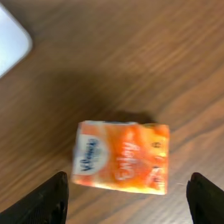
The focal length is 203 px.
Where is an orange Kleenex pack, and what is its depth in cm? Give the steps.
Position in the image: (120, 157)
Opposite edges: (73, 152), (168, 160)
Size in pixels = √((168 − 73)² + (160 − 152)²) = 95 px
Real size ≈ 7.3 cm
Depth = focal length × real size ÷ size in pixels = 203 × 7.3 ÷ 95 = 15.6 cm
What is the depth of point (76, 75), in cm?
20.0
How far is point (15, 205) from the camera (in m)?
0.064
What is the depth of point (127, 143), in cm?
15.4
